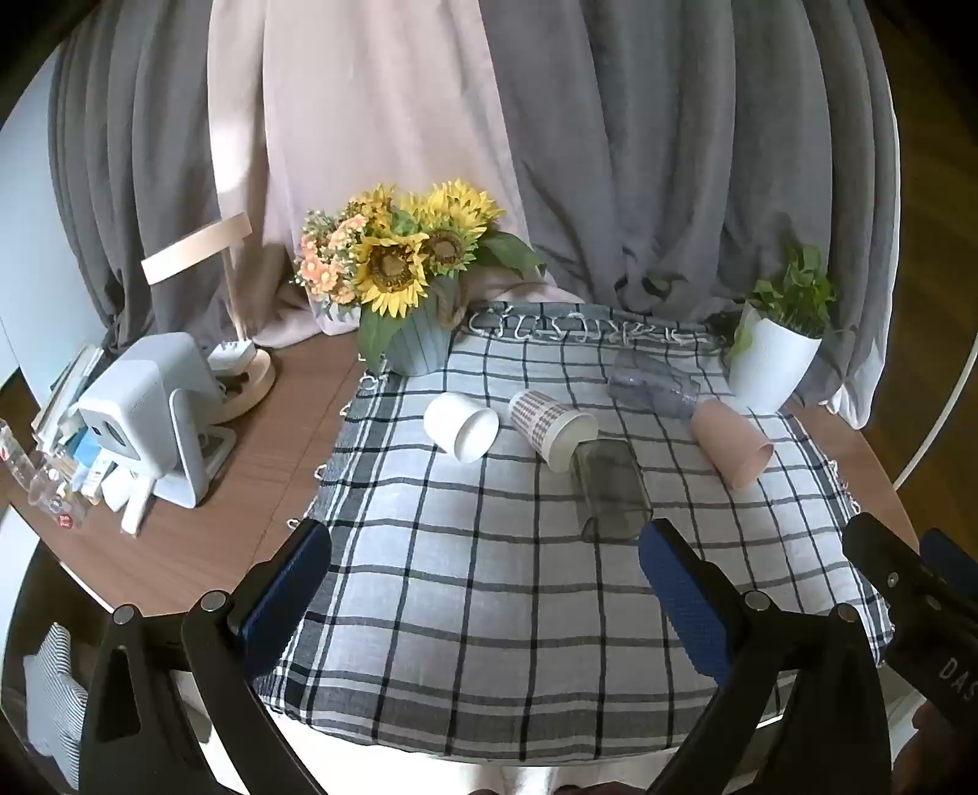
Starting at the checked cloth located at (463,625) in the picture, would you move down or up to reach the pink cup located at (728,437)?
Up.
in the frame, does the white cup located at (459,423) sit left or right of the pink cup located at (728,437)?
Left.
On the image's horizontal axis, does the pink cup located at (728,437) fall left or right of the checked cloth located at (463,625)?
Right.
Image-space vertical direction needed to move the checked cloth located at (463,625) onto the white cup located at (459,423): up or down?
Up.
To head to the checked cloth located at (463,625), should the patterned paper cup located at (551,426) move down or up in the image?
Down.
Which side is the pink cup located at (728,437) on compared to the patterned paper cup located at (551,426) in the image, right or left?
Right.
